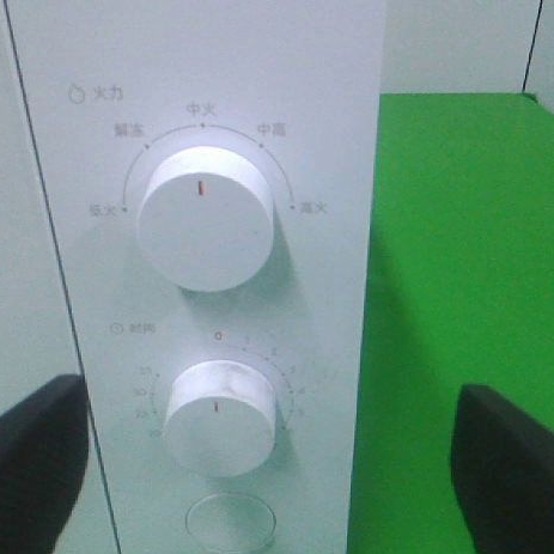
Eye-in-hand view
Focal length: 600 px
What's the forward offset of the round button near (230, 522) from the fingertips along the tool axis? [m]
0.085 m

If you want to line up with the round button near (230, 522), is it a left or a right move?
left

